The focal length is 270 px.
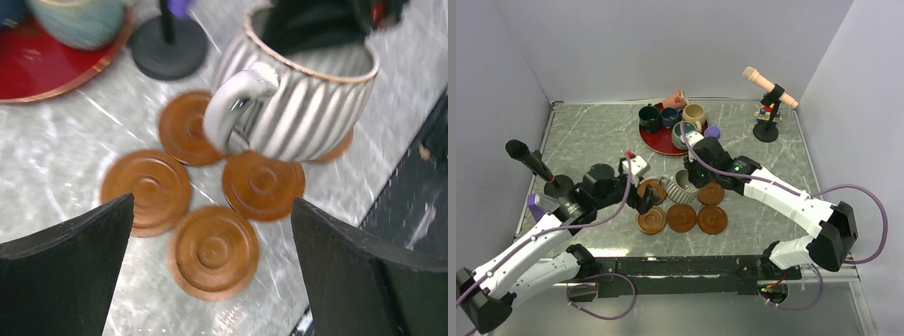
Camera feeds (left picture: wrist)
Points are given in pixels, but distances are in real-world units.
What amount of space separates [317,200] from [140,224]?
0.228 meters

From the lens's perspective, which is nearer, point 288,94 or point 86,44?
point 288,94

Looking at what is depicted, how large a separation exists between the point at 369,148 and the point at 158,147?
29.8 cm

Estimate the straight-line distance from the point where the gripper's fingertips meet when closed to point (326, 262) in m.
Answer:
0.069

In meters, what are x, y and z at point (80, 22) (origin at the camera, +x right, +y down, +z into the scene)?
(-0.175, -0.180, 0.331)

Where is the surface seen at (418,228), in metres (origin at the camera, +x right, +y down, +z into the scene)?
(0.261, 0.078, 0.362)

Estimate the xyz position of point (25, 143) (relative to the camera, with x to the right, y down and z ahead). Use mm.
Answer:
(-255, -34, 351)

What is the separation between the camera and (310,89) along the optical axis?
137mm

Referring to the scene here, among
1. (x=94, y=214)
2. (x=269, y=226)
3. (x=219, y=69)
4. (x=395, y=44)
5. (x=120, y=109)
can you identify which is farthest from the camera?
(x=395, y=44)

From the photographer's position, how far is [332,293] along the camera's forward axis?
0.092m

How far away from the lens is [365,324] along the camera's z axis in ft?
0.241

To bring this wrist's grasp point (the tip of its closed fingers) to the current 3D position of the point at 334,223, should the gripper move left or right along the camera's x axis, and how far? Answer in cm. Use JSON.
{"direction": "right", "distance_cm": 4.9}

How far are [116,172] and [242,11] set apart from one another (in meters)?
0.322

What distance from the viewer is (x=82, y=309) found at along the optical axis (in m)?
0.096

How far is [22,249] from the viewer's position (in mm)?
76

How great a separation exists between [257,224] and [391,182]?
20.1cm

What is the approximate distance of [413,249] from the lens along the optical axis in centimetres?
35.4

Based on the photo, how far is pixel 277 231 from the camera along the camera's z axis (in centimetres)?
34.8

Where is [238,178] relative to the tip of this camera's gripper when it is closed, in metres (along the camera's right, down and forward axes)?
(0.026, -0.007, 0.204)

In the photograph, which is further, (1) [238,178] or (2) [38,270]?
(1) [238,178]

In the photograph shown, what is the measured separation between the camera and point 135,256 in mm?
325

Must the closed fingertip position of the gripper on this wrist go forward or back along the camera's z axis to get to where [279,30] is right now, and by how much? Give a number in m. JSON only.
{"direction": "forward", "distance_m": 0.028}

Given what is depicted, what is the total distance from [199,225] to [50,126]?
0.780ft

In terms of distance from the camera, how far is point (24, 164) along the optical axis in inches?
13.50

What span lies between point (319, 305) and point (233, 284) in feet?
0.750

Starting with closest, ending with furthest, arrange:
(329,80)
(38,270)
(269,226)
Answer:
(38,270)
(329,80)
(269,226)

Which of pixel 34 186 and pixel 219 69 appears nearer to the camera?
pixel 219 69
